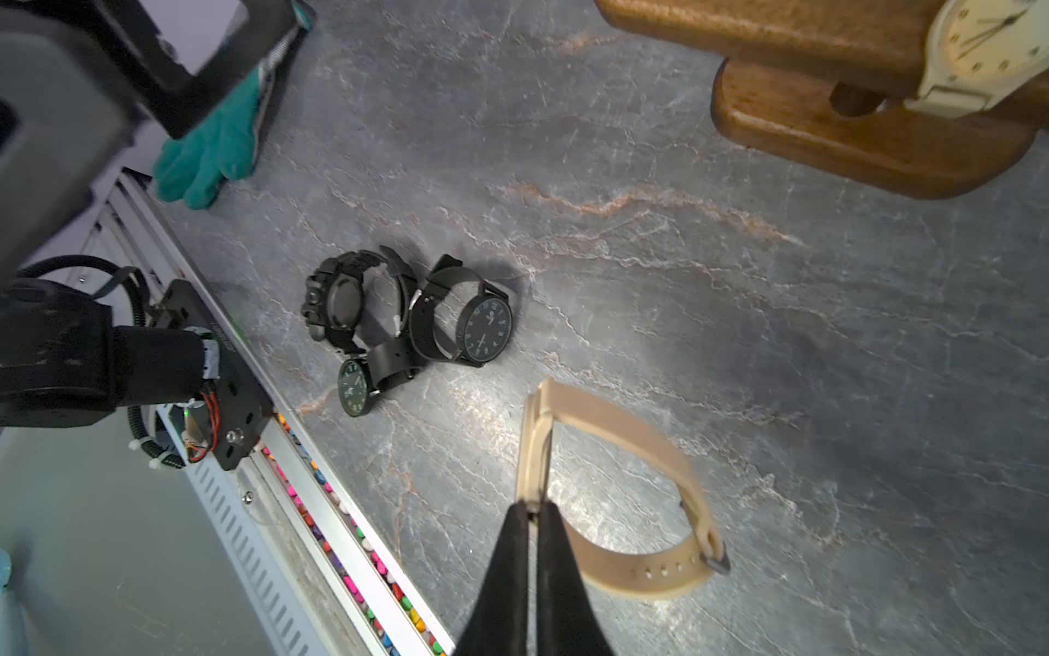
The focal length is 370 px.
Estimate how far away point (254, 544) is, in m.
0.305
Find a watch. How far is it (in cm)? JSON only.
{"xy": [486, 320], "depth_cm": 22.2}
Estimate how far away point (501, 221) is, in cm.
25.5
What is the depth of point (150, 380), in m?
0.292
